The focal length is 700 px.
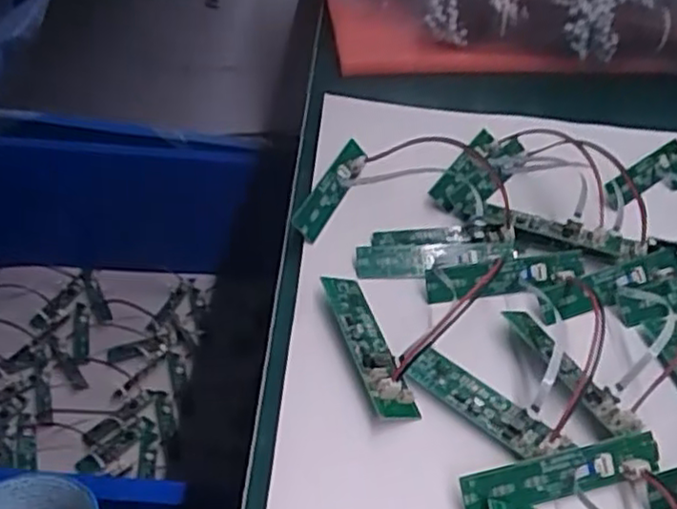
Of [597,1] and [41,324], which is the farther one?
[41,324]

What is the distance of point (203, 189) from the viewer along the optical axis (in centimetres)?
79.9

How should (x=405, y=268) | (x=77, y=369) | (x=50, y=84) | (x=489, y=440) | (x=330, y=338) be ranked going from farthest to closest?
(x=50, y=84) → (x=77, y=369) → (x=405, y=268) → (x=330, y=338) → (x=489, y=440)

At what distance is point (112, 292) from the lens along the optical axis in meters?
0.84

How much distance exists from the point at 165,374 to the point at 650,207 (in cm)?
51.2

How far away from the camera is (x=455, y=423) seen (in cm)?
29.5

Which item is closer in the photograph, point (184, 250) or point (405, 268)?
point (405, 268)

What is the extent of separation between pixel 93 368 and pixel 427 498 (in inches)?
22.03

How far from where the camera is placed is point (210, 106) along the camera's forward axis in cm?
99.3

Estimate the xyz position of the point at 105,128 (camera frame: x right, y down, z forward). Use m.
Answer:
(-0.263, -0.142, 0.794)

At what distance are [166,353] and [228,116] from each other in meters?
0.40

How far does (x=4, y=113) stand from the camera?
801 millimetres

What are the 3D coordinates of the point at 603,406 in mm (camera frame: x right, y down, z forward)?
(112, 65, 297)

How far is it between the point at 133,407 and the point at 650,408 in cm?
55.1

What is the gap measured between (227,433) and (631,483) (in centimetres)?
47.3

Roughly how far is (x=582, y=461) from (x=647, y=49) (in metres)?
0.41

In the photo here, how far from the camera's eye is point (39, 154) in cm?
77.6

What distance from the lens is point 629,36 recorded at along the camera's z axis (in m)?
0.55

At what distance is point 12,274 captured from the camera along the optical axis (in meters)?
0.84

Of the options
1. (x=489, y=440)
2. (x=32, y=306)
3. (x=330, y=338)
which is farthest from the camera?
(x=32, y=306)

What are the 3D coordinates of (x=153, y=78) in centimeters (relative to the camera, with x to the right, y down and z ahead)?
(-25.3, -24.0, 96.9)

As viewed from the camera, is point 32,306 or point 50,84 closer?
point 32,306

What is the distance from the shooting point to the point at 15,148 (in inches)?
30.50
